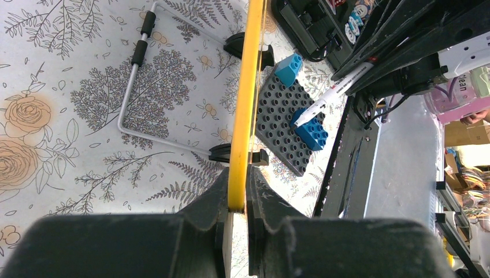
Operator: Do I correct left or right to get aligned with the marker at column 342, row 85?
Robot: right
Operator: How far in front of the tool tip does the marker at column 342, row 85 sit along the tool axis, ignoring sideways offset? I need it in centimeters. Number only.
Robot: 7.5
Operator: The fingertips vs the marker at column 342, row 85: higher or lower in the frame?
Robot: lower
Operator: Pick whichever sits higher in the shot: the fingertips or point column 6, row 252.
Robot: the fingertips
